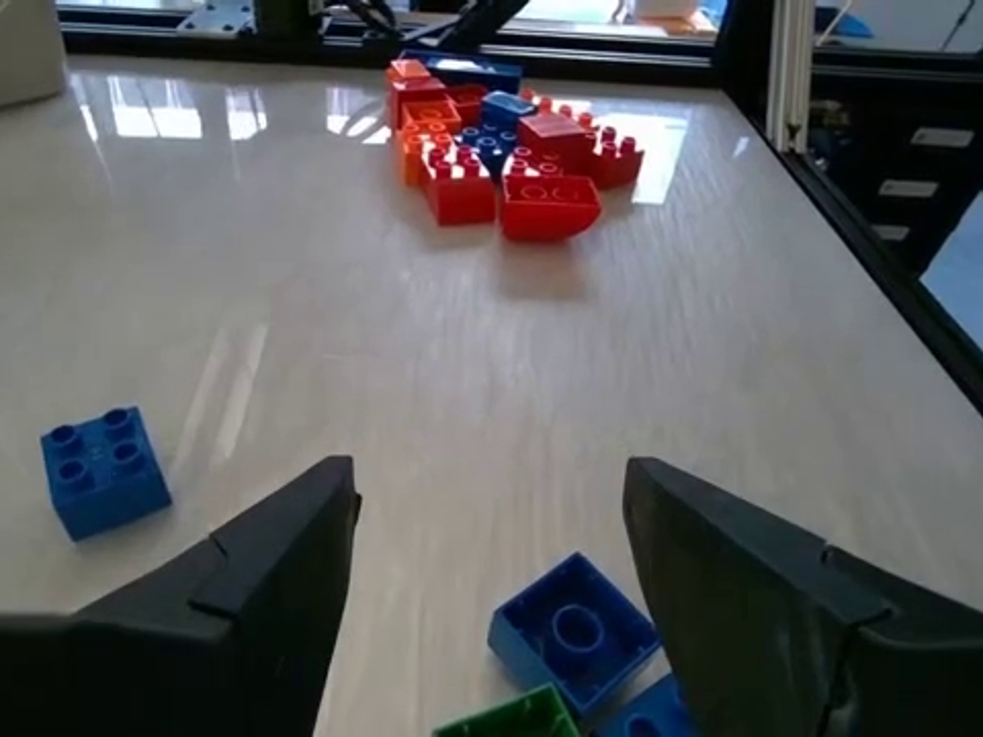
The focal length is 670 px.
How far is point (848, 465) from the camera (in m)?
0.242
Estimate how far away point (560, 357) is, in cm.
28.1
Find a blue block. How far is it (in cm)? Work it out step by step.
Position in the image: (103, 469)
Endpoints: (83, 422), (120, 524)
Apparent size = sqrt((120 - 83)^2 + (524 - 422)^2) = 109 px
Physical size ≈ 3.5 cm
Depth = focal length * physical size / apparent size = 670 * 3.5 / 109 = 21.5 cm
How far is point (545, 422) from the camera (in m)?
0.253
